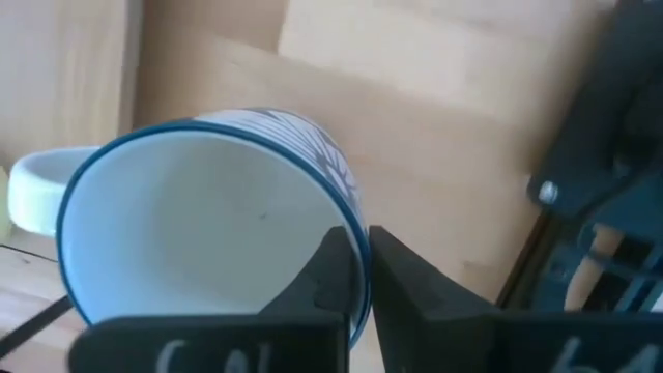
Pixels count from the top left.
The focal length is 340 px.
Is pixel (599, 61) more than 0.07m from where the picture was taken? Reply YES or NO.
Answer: YES.
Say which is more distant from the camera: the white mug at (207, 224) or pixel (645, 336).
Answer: white mug at (207, 224)
